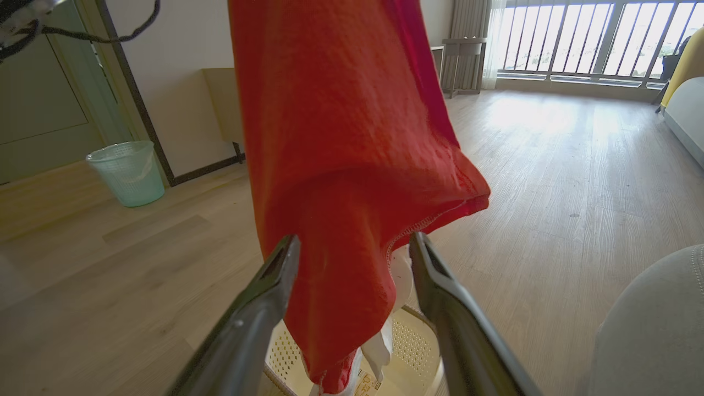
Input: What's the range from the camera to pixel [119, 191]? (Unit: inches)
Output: 49.0 inches.
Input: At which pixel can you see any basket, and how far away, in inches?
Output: [412, 335], 18.4 inches
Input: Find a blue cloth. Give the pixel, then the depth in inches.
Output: Not found.
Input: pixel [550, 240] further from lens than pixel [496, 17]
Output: No.
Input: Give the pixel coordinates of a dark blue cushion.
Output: Dark blue cushion not visible.
